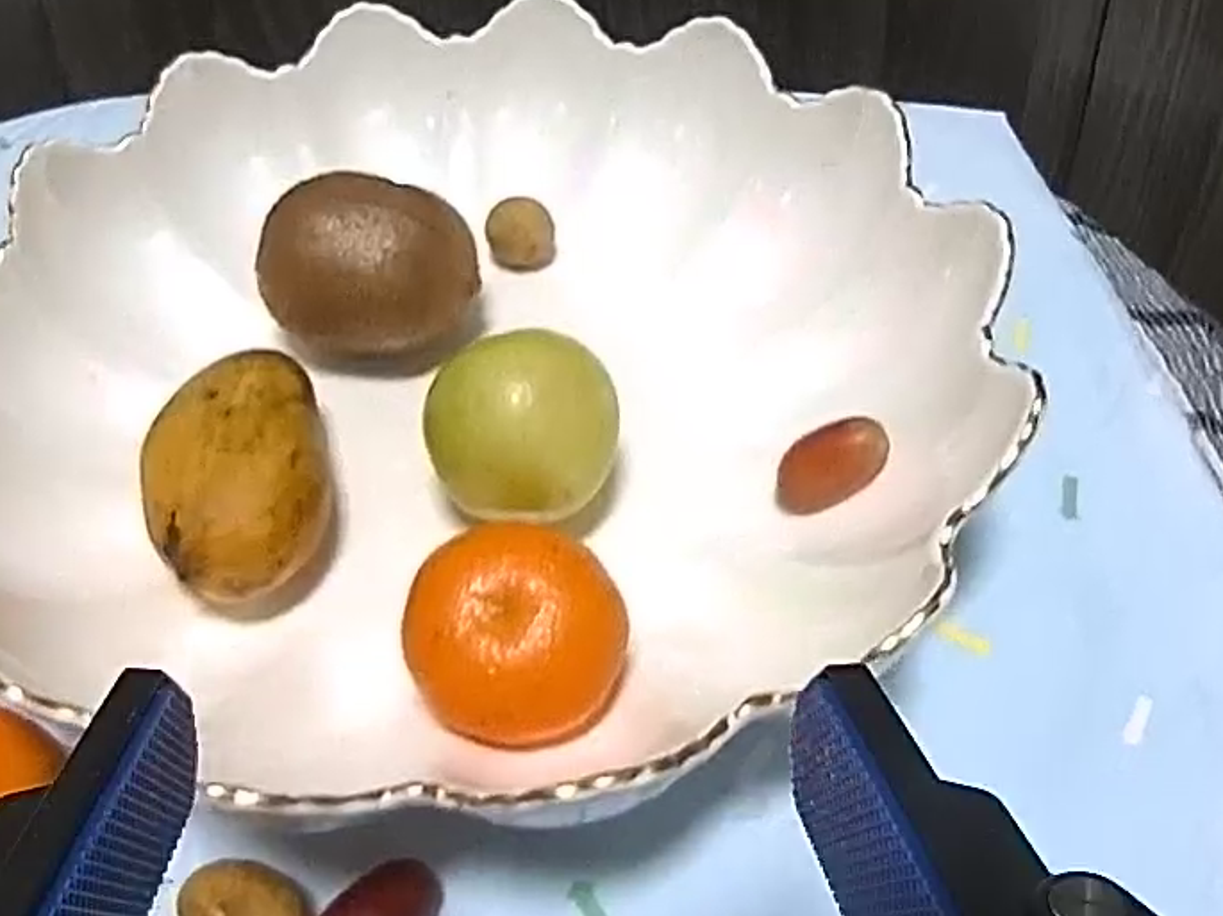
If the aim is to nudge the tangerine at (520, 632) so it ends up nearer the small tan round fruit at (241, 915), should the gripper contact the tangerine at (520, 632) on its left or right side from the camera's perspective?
right
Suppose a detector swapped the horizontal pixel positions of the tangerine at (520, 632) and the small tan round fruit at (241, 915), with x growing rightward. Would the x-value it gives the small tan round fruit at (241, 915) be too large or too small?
too large
